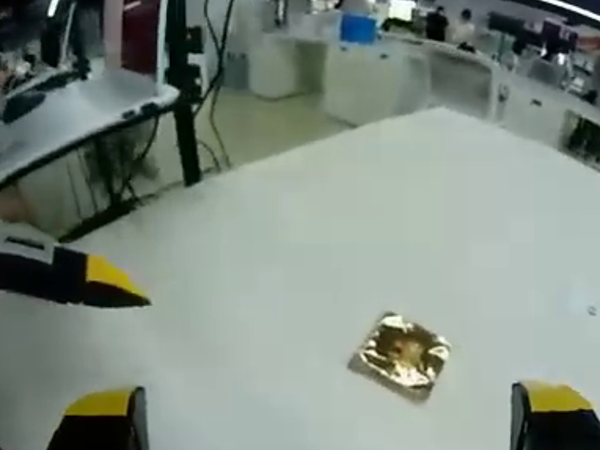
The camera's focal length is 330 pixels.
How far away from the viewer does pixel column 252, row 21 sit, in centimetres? 329.6 cm.
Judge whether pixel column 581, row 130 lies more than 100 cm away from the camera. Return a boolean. True
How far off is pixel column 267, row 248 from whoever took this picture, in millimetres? 335 mm.
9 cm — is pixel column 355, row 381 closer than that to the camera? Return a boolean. False
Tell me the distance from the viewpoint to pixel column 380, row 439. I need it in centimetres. 17.6 cm.
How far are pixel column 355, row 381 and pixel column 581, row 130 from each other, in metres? 3.540 m.
